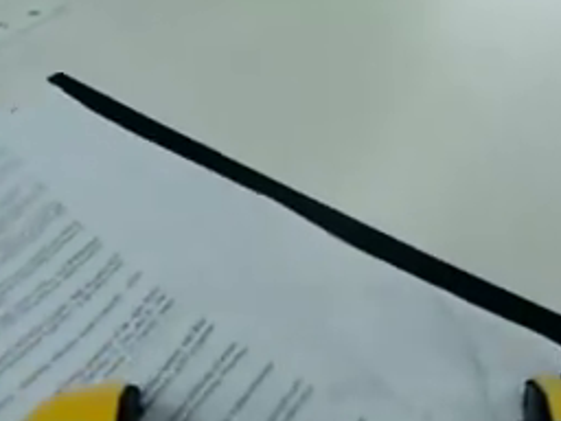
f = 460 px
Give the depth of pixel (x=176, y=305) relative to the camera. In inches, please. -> 5.7
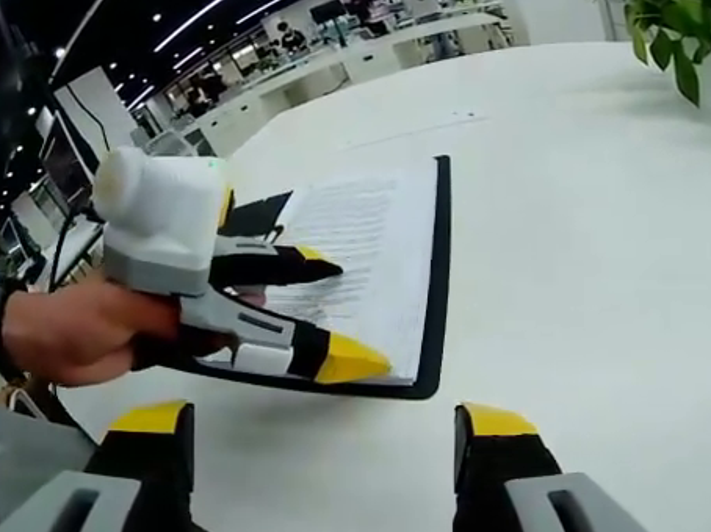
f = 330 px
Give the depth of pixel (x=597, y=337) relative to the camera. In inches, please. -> 6.8
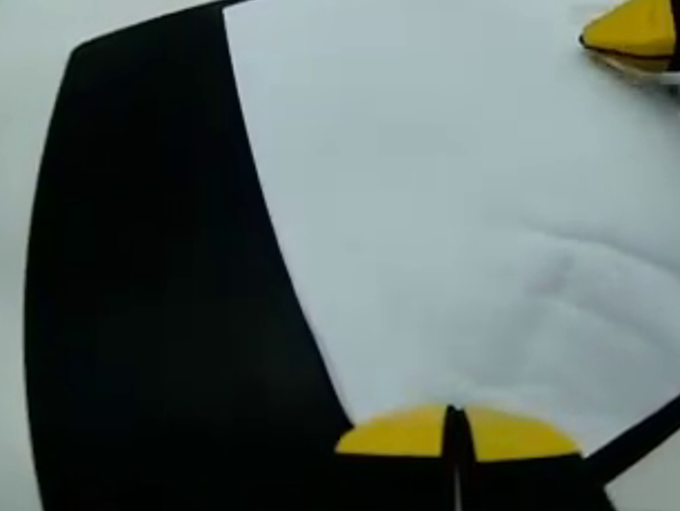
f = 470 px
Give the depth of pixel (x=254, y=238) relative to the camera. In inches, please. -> 6.6
